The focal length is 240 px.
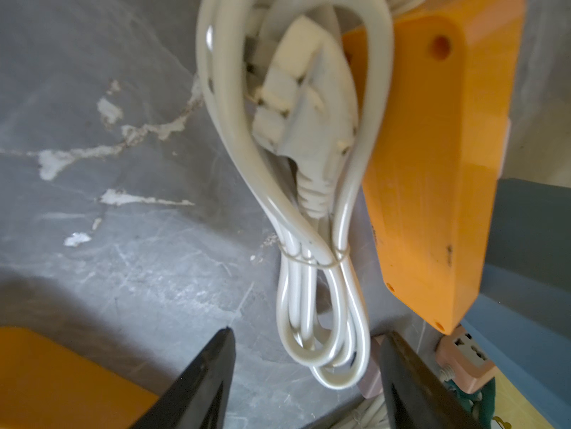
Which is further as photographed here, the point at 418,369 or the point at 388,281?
the point at 388,281

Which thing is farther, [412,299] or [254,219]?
[412,299]

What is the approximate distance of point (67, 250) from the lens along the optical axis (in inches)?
3.70

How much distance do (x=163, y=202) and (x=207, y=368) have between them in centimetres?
5.8

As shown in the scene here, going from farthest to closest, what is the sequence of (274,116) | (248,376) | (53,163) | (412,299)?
(248,376) > (412,299) > (53,163) > (274,116)

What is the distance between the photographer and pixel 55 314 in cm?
10.4

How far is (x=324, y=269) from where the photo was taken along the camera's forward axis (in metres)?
0.103

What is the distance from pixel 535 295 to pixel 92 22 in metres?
0.211

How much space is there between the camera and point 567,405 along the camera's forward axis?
0.105 m

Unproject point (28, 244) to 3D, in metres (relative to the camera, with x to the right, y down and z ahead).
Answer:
(-0.087, 0.009, 0.089)

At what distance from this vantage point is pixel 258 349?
16.2 centimetres

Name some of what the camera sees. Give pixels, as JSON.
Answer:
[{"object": "bundled white cable", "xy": [218, 111]}]

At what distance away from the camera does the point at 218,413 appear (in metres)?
0.087

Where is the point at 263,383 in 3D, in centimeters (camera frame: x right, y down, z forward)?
(-1.5, 11.7, 18.2)

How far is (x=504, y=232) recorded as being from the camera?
0.452ft

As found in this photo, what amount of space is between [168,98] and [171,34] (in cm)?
1.8

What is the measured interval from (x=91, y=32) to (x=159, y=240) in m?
0.067

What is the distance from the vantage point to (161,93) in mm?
82
